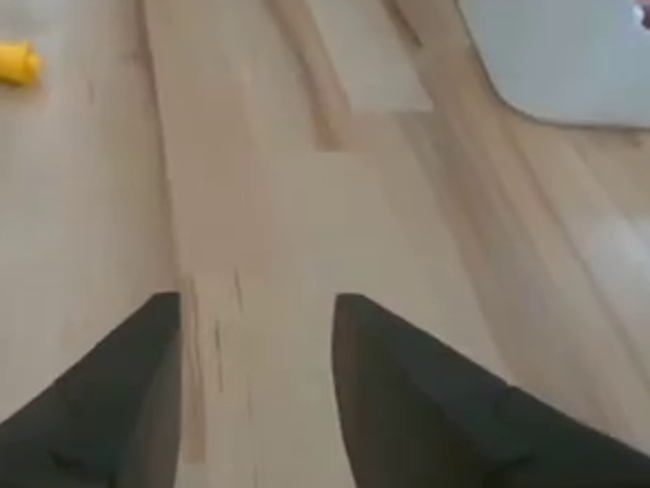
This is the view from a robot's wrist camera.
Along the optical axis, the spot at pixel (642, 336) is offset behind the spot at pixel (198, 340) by 1.7 inches.
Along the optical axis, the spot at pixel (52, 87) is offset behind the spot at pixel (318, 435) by 3.2 inches.
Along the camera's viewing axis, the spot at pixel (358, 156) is 13.1 inches out.
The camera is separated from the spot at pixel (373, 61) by 15.0 inches.
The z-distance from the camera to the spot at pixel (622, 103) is 14.2 inches.
